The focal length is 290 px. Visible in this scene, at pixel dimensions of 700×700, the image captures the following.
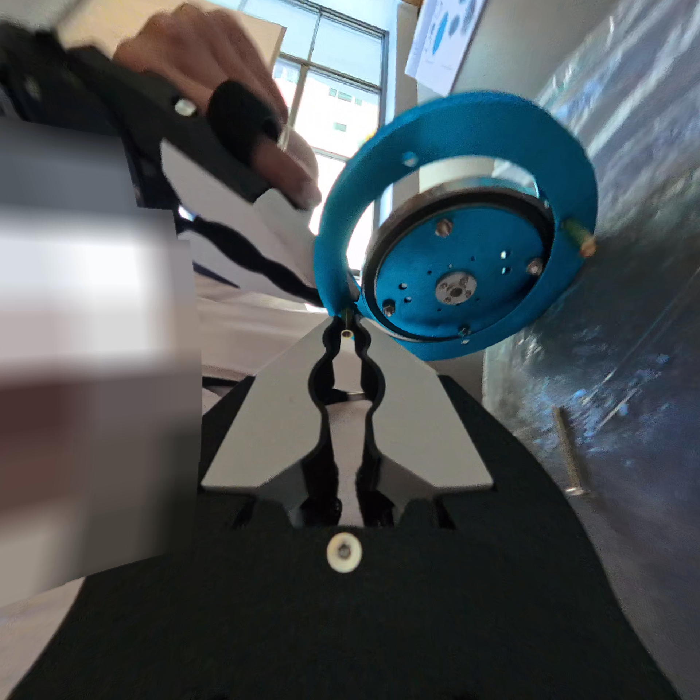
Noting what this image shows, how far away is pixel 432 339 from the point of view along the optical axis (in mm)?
169

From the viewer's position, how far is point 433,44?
0.398 metres

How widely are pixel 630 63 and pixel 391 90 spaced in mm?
3764

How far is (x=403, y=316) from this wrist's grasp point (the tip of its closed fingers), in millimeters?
30

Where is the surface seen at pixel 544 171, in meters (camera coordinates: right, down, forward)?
(0.070, -0.064, 0.105)

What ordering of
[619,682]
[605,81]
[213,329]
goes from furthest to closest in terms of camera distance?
[213,329] > [605,81] > [619,682]

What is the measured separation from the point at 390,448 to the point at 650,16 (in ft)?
0.682

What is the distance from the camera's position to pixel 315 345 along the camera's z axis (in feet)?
0.361

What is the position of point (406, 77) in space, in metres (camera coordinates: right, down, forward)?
(0.548, -2.656, 2.859)

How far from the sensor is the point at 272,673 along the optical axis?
0.038 metres

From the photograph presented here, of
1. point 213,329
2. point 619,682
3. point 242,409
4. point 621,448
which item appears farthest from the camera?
point 213,329

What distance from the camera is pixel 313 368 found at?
0.321 feet

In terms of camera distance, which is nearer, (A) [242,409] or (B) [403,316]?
(A) [242,409]

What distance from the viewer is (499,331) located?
6.33 inches

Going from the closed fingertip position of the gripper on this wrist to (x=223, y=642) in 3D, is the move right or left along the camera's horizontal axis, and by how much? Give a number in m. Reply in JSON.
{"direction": "left", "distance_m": 0.017}

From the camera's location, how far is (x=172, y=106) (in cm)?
10.6

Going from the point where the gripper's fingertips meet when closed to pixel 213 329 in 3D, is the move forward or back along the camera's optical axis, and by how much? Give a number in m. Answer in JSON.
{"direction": "forward", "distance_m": 0.156}

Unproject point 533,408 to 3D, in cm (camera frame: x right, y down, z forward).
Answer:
(9.3, 3.0, 14.9)

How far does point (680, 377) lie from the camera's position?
9.5 centimetres

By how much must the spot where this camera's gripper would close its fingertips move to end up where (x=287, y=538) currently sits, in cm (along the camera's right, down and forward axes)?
(-1.0, 4.8, -10.1)

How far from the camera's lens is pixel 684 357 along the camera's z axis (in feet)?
0.313

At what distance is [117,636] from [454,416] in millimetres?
76

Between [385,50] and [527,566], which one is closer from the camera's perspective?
[527,566]

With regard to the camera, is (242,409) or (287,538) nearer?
(287,538)

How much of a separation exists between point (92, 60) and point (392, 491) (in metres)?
0.170

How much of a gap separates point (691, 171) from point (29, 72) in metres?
0.240

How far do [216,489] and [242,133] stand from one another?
133 millimetres
